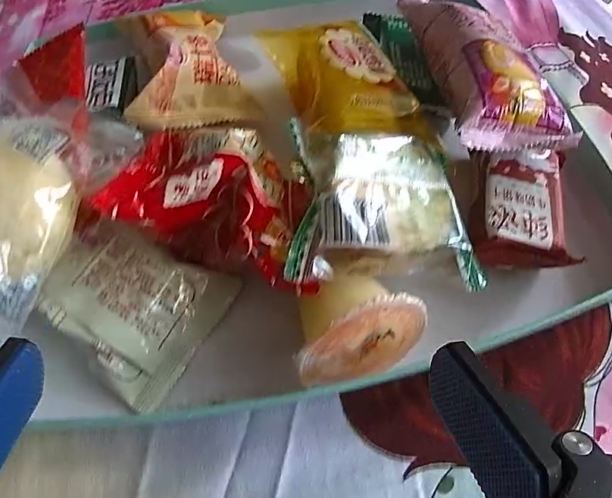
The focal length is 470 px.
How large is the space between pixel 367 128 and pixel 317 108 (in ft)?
0.077

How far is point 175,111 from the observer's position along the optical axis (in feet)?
0.670

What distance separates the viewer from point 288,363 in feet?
0.577

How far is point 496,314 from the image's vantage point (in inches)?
7.33

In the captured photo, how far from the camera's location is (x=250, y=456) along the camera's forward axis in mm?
158

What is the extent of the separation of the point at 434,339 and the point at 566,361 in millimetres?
65

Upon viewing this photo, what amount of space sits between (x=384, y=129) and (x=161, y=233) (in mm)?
94

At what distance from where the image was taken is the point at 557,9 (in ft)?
1.013

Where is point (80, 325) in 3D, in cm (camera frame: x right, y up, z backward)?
(-8.3, -3.0, -15.9)

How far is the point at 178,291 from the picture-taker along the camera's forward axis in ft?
0.568

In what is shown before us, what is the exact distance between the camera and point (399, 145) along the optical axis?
169mm

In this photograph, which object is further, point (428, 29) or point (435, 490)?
point (428, 29)

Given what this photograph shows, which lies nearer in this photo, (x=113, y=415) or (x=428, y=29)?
(x=113, y=415)

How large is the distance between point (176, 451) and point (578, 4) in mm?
435

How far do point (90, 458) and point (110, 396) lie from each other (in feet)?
0.088

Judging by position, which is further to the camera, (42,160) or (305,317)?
(305,317)

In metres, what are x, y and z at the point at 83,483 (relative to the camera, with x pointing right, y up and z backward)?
(-0.080, -0.092, -0.147)

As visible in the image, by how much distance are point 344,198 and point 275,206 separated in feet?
0.081

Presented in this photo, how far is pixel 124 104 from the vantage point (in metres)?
0.202

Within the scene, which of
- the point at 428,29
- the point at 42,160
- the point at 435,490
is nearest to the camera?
the point at 42,160

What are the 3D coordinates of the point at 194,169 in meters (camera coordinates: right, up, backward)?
(-0.037, 0.026, -0.150)

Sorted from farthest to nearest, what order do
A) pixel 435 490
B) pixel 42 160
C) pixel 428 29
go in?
pixel 428 29, pixel 435 490, pixel 42 160

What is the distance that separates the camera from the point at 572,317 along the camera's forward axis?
7.36 inches
